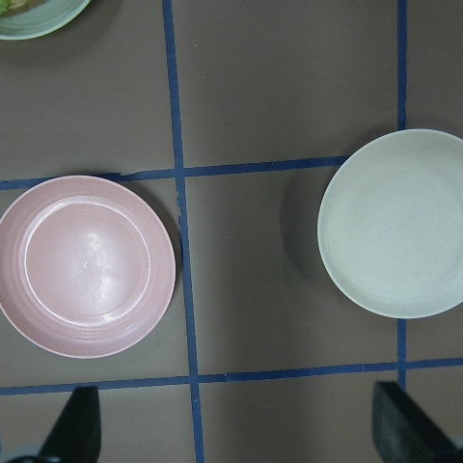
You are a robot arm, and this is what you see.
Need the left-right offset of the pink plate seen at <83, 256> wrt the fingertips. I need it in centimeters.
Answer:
14.4 cm left to line up with the pink plate seen at <83, 256>.
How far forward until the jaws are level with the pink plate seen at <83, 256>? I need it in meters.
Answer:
0.342 m along the approach axis.
